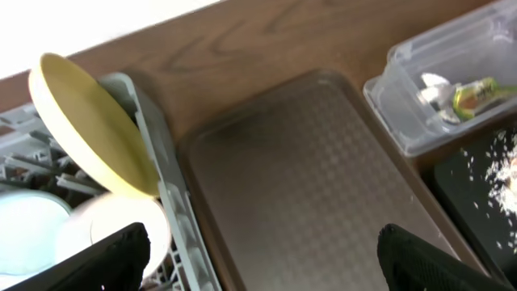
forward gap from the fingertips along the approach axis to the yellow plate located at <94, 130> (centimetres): 15.2
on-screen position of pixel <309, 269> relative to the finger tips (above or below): below
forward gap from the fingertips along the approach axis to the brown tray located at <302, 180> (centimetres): 25.8
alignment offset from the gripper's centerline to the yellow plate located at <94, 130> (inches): left 6.1 and down 0.8
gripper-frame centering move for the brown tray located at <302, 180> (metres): right 0.062 and down 0.146
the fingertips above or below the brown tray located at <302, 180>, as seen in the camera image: below
